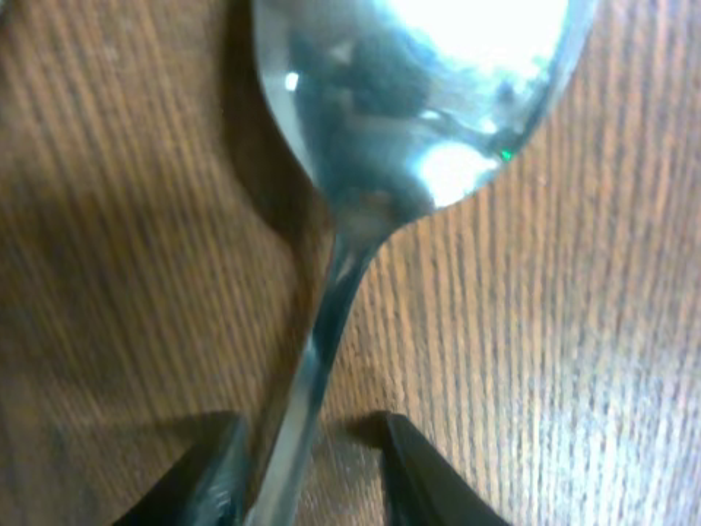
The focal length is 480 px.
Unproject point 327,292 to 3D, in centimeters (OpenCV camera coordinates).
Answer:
(-0.4, 0.5, 8.3)

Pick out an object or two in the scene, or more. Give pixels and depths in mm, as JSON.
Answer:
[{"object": "metal spoon", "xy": [422, 88], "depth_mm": 63}]

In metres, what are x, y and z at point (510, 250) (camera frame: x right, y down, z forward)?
(0.027, -0.002, 0.084)

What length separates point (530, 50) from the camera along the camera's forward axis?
0.06m

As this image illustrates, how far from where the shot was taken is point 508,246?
84 millimetres

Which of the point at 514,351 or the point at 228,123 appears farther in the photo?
the point at 514,351

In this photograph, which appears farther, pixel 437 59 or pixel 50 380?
pixel 50 380

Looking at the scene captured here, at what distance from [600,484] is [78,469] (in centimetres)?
11.4

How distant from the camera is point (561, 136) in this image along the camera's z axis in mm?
77

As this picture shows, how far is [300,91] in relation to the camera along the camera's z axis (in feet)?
0.21

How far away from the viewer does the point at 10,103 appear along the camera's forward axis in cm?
6.6

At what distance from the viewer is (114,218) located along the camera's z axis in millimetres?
74

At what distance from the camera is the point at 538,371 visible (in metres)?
0.10

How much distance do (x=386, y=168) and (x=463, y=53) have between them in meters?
0.02

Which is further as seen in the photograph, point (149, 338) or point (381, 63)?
point (149, 338)

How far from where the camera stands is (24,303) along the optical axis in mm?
78

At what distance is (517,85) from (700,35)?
0.03m

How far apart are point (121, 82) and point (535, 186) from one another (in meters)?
0.07
